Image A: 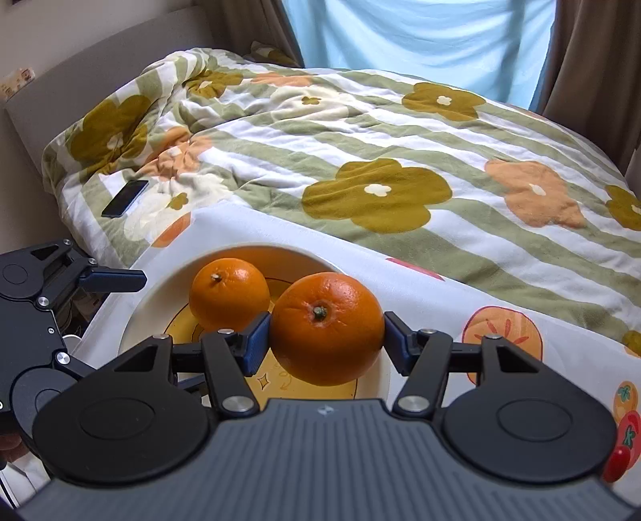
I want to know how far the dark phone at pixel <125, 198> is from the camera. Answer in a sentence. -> The depth is 25.4 inches.
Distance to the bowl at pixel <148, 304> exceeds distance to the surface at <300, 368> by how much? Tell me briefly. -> Roughly 3.7 inches.
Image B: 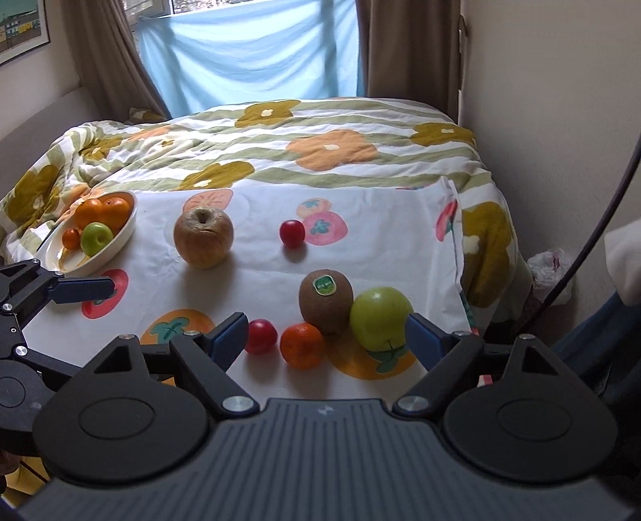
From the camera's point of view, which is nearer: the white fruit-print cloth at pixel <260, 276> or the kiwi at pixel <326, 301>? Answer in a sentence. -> The closer one is the kiwi.
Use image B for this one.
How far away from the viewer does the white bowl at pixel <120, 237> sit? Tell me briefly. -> 13.5 inches, roughly.
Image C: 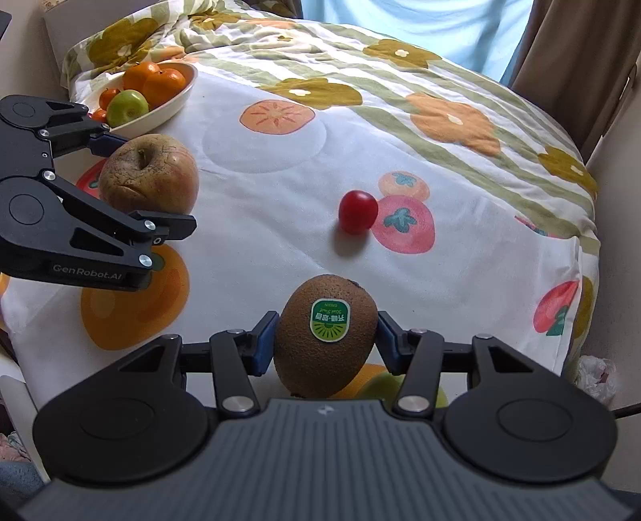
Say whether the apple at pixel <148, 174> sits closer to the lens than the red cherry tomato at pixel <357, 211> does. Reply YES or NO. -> YES
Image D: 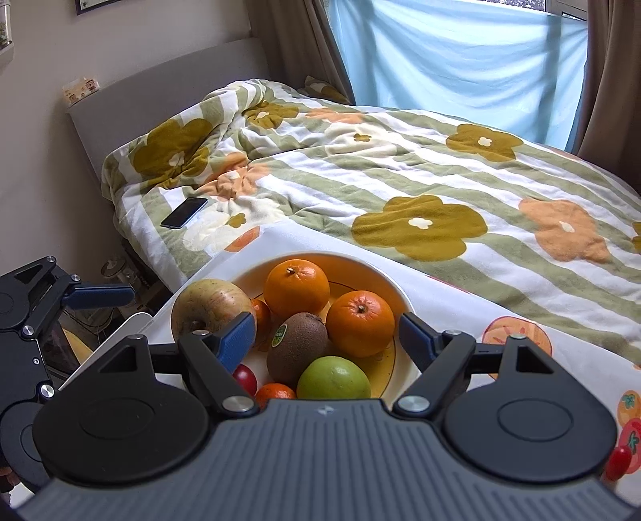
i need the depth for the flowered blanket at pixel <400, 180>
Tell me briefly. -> 31.7 inches, roughly.
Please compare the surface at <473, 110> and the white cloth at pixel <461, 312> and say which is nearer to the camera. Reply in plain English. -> The white cloth at pixel <461, 312>, by the look of it.
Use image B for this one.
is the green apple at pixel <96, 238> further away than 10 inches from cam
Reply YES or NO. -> YES
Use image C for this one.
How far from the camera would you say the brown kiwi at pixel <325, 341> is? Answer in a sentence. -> I'd say 4.5 inches.
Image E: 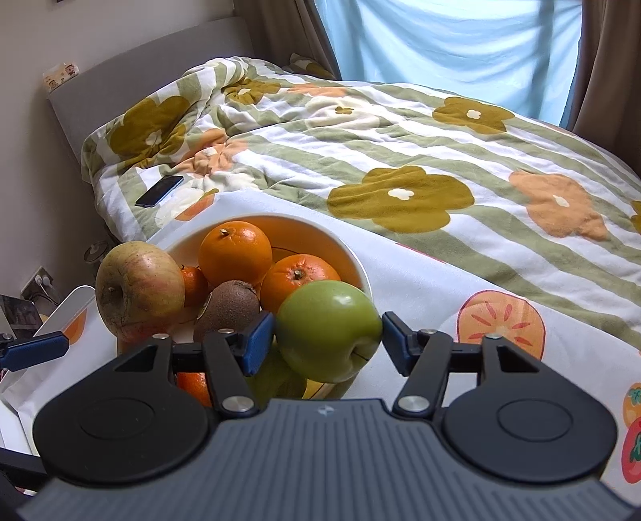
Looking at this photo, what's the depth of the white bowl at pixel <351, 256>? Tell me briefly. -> 8.6 inches, roughly.
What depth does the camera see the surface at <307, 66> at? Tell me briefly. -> 54.2 inches from the camera.
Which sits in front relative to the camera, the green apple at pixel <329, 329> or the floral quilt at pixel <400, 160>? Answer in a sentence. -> The green apple is nearer.
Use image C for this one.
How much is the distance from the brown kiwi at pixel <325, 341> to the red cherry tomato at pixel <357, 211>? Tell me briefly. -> Approximately 4.9 inches.
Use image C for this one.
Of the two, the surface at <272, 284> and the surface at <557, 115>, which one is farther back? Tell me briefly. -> Probably the surface at <557, 115>.
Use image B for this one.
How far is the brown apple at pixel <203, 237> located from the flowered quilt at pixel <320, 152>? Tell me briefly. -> 26.1 inches
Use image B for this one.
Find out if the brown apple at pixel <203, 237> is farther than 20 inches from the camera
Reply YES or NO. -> NO
